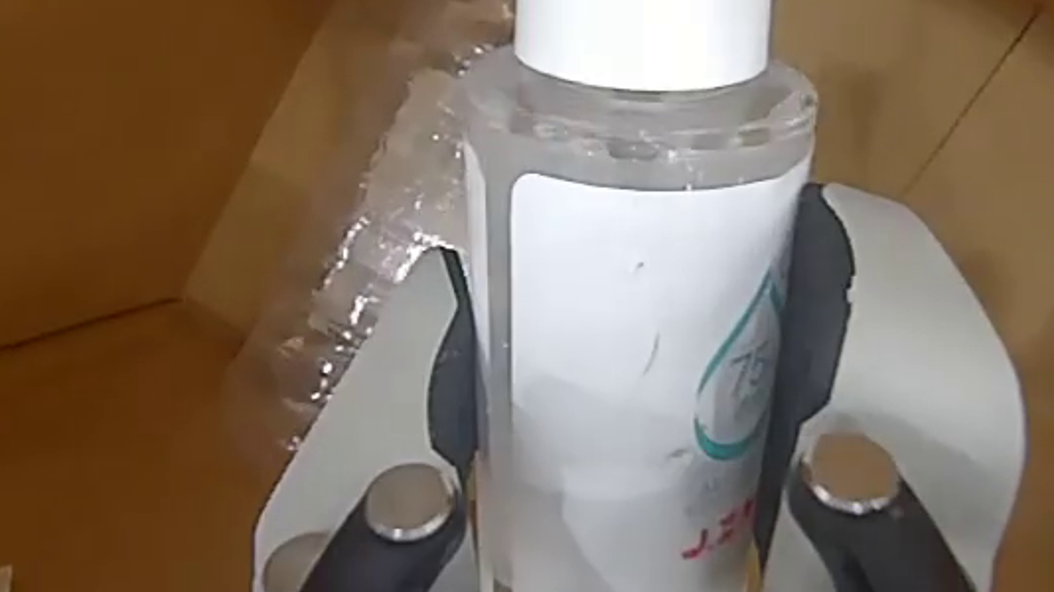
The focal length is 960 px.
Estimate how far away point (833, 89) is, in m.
0.27
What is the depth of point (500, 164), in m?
0.10
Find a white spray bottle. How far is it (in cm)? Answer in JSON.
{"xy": [636, 145], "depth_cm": 9.8}
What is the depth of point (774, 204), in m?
0.11
